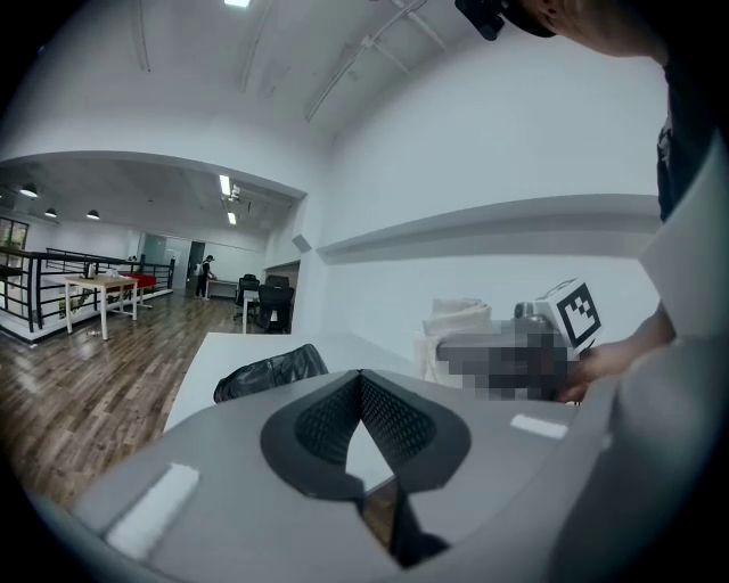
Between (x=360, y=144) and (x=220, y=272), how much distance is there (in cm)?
584.6

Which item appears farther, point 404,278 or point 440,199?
point 404,278

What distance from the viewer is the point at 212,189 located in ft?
12.120

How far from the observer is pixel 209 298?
4740 mm

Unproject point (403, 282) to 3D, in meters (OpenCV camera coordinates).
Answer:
(0.281, -0.033, 1.029)

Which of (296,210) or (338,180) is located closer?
(338,180)

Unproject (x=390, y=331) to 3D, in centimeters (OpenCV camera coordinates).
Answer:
(20.7, 28.0, 107.0)

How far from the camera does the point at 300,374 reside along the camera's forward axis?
43.8cm

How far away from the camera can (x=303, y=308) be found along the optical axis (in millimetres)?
1830

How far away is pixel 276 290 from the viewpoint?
7.614 feet

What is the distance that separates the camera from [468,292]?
0.713 m

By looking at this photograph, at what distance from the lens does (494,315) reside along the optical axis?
605 mm

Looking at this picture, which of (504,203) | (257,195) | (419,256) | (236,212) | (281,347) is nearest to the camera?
(504,203)

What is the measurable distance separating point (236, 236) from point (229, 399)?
21.194 feet

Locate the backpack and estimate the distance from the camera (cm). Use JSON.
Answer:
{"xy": [269, 371], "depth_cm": 48.6}

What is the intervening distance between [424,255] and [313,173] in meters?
1.769

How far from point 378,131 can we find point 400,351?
172.7cm

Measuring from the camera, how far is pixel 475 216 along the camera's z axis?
636mm
